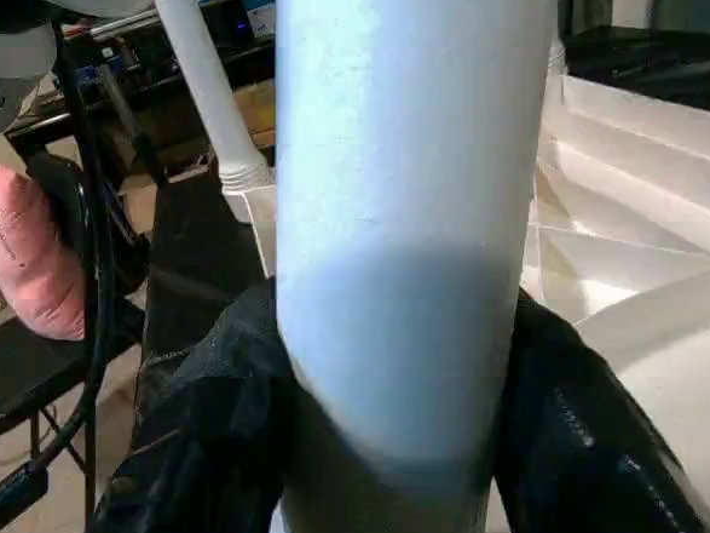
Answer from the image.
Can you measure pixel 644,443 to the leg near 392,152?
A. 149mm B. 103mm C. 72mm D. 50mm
D
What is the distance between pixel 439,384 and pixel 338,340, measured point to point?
16mm
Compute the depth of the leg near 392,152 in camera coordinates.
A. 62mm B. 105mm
A
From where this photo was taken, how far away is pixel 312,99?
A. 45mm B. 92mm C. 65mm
C
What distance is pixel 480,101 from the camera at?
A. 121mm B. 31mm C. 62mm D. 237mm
C
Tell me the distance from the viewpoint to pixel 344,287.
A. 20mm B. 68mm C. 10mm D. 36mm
B
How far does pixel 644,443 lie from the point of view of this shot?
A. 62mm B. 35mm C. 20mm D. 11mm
A
